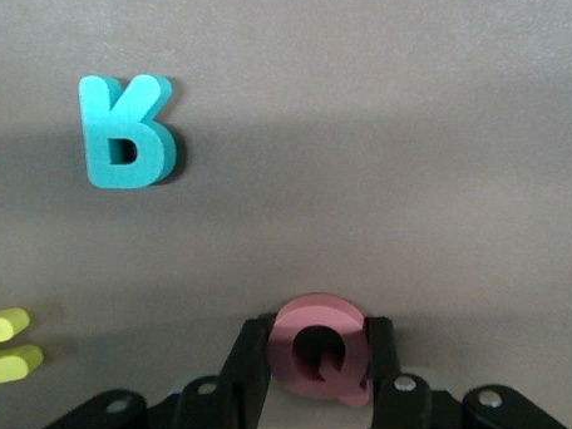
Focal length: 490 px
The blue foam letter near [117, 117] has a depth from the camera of 14.2 cm.
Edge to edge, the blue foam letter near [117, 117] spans 2.4 cm.
